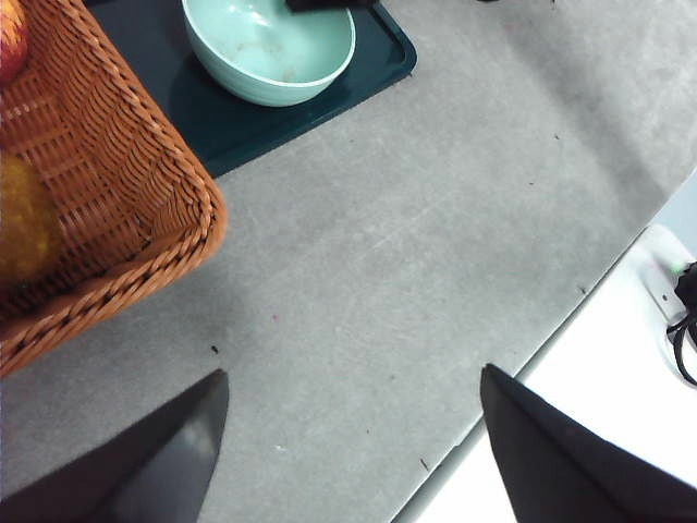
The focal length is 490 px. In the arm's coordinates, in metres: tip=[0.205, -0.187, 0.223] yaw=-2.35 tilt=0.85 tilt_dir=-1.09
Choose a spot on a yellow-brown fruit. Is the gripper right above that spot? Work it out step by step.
Yellow-brown fruit: at (20, 223)
Spot straight below the gripper: (249, 450)
Offset right in the image: about -0.127 m
Offset up in the image: about 0.095 m
Image right, in the arm's axes = (cos(yaw), sin(yaw)) = (cos(-2.35), sin(-2.35)) = (-0.703, -0.711)
Image up, in the arm's axes = (-sin(yaw), cos(yaw)) = (0.711, -0.703)
Move = offset right * image right + offset up * image up = -0.127 * (-0.703, -0.711) + 0.095 * (0.711, -0.703) = (0.157, 0.024) m
Target = tip + move = (0.205, -0.187) + (0.157, 0.024) = (0.362, -0.163) m
Length of the move = sqrt(0.157^2 + 0.024^2) = 0.159 m
Lined up (within 0.02 m)? 0.159 >= 0.02, so no
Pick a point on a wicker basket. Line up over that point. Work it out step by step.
Wicker basket: at (120, 184)
Spot straight below the gripper: (249, 450)
Offset right in the image: about -0.095 m
Offset up in the image: about 0.148 m
Image right, in the arm's axes = (cos(yaw), sin(yaw)) = (cos(-2.35), sin(-2.35)) = (-0.703, -0.711)
Image up, in the arm's axes = (-sin(yaw), cos(yaw)) = (0.711, -0.703)
Move = offset right * image right + offset up * image up = -0.095 * (-0.703, -0.711) + 0.148 * (0.711, -0.703) = (0.172, -0.036) m
Target = tip + move = (0.205, -0.187) + (0.172, -0.036) = (0.377, -0.223) m
Length of the move = sqrt(0.172^2 + (-0.036)^2) = 0.176 m
Lined up before moving (within 0.02 m)? 0.176 >= 0.02, so no
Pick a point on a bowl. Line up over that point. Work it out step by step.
Bowl: at (267, 56)
Spot straight below the gripper: (249, 450)
Offset right in the image: about -0.014 m, ignoring height (the point only appears right of the landing spot because of the viewpoint)
Offset up in the image: about 0.290 m
Image right, in the arm's axes = (cos(yaw), sin(yaw)) = (cos(-2.35), sin(-2.35)) = (-0.703, -0.711)
Image up, in the arm's axes = (-sin(yaw), cos(yaw)) = (0.711, -0.703)
Move = offset right * image right + offset up * image up = -0.014 * (-0.703, -0.711) + 0.290 * (0.711, -0.703) = (0.216, -0.194) m
Target = tip + move = (0.205, -0.187) + (0.216, -0.194) = (0.421, -0.381) m
Length of the move = sqrt(0.216^2 + (-0.194)^2) = 0.290 m
Lined up before moving (within 0.02 m)? 0.290 >= 0.02, so no
